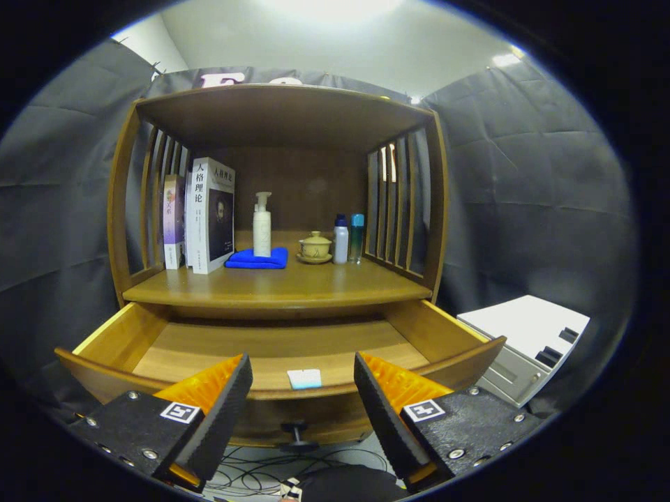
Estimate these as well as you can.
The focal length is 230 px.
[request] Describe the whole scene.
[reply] A wooden cabinet with slatted sides holds books, a white pump bottle on a folded blue cloth, a small lidded bowl and a couple of other bottles. Below the shelf, a wide drawer is pulled open with a small white and blue item inside. Dark fabric hangs around the cabinet, and two gripper jaws reach in from the bottom of the view.
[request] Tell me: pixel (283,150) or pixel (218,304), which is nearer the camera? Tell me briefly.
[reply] Between pixel (218,304) and pixel (283,150), the nearer to the camera turns out to be pixel (218,304).
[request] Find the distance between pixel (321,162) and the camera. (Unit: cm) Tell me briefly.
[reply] The camera is separated from pixel (321,162) by 64.4 cm.
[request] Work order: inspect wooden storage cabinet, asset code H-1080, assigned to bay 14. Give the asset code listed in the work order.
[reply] The asset code is H-1080.
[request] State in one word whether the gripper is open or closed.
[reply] Open
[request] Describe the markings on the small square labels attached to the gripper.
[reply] They are white squares printed with blocky black-and-white patterns, like fiducial markers.
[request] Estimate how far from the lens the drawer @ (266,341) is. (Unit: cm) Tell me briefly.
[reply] The camera sees the drawer @ (266,341) at a depth of 35.4 cm.
